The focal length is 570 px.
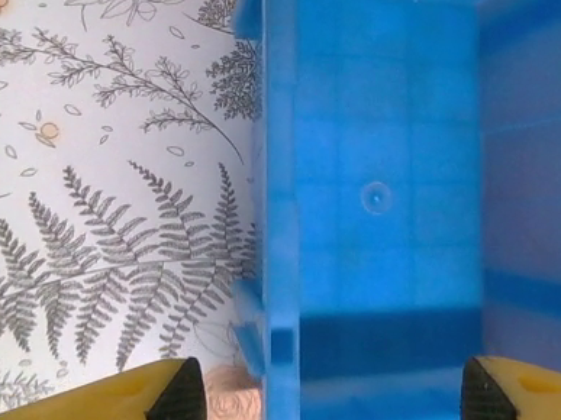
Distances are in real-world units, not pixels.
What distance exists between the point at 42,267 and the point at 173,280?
6.0 centimetres

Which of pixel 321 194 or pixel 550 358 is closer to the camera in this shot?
pixel 550 358

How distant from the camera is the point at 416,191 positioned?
30.4cm

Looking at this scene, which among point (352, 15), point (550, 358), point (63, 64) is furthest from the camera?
point (352, 15)

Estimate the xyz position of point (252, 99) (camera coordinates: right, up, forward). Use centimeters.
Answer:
(-1.4, 5.7, 29.0)

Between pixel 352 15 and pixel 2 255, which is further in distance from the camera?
pixel 352 15

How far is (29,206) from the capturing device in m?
0.273

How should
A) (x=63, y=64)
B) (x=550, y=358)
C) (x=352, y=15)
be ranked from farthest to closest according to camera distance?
(x=352, y=15)
(x=63, y=64)
(x=550, y=358)

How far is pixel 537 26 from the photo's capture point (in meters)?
0.259

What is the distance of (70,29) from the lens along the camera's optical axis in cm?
27.5

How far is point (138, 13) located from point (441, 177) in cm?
18.0

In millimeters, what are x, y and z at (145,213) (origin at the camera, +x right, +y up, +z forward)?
(-65, -1, 282)

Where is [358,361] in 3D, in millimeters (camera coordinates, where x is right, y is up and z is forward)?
(41, -79, 299)

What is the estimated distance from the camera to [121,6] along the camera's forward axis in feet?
0.916

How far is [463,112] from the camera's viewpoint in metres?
0.308

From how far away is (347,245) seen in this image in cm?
29.7

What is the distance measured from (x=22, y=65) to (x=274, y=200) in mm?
164

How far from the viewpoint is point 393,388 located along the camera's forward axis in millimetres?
289

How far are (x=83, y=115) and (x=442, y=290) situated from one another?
0.679 ft

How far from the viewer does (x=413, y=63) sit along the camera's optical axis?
303mm

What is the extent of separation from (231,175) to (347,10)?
0.355ft

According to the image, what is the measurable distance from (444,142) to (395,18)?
74 millimetres
